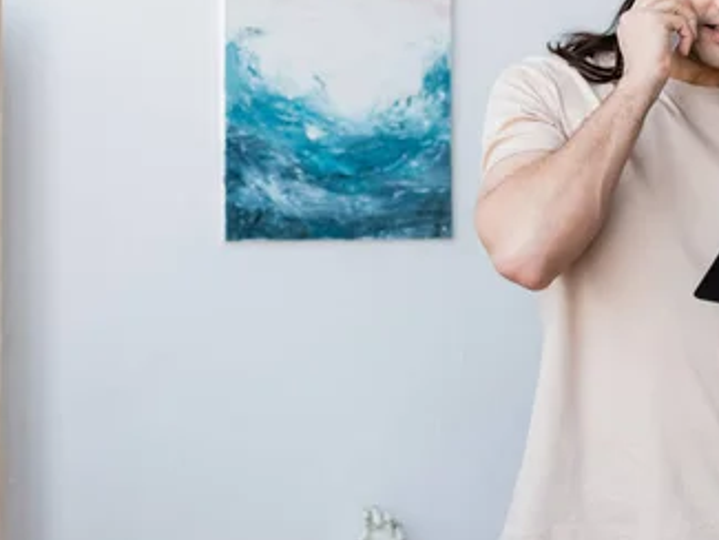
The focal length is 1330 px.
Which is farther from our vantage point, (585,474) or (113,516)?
(113,516)

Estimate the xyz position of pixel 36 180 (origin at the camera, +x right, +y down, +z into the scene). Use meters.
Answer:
(-0.58, -0.16, 2.44)

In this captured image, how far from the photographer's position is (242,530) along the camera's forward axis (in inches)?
104

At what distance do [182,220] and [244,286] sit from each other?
0.59ft

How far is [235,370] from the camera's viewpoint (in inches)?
103

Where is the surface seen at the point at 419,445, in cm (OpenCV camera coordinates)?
(13, 37, 280)

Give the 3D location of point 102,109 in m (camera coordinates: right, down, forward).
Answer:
(-0.47, -0.30, 2.49)

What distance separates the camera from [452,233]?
2800 millimetres

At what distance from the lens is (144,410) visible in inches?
99.9

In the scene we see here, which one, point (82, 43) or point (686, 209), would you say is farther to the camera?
point (82, 43)

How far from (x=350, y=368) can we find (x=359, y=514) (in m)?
0.30

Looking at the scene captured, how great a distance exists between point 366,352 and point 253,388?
0.25 meters

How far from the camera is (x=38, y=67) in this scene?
2442 millimetres

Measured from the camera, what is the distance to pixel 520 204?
1.38 m

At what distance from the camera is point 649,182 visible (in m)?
1.44

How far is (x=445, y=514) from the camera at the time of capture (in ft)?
9.28

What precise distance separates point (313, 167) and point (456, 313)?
1.48ft

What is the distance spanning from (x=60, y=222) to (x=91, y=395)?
320mm

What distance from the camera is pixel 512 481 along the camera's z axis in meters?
2.91

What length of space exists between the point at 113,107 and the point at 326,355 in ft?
2.12

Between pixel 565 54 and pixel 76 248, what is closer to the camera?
pixel 565 54
